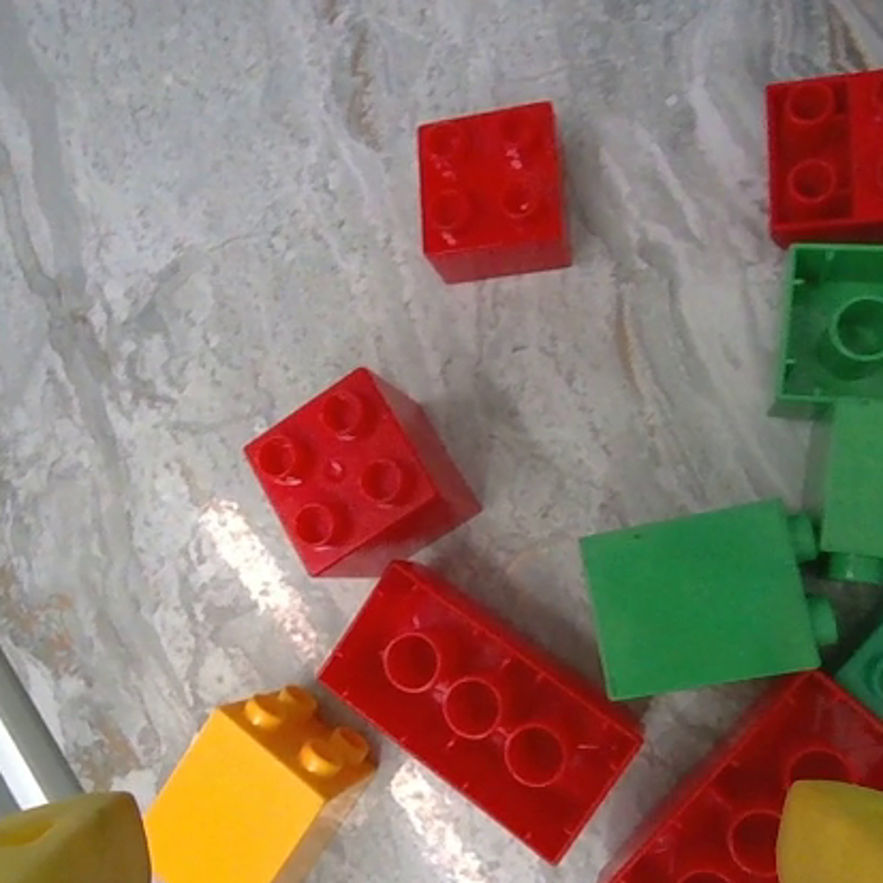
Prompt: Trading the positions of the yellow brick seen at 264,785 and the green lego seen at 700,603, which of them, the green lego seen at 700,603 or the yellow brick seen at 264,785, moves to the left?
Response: The green lego

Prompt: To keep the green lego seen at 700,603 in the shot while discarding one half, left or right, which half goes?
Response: Left

